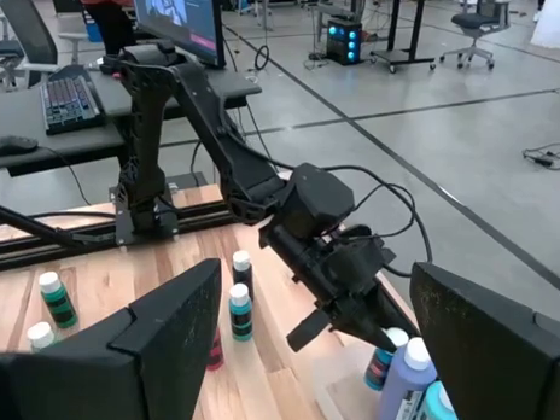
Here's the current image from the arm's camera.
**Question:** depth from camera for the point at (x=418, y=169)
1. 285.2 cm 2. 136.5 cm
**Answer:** 1

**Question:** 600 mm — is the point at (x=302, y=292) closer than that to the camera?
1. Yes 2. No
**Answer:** 2

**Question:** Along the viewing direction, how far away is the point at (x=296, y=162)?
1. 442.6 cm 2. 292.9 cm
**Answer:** 2

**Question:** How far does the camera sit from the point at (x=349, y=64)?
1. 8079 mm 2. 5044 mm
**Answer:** 2

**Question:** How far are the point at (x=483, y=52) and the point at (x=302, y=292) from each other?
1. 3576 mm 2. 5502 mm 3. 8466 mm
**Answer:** 2

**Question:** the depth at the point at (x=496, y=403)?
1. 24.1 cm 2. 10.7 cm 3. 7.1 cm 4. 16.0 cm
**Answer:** 3

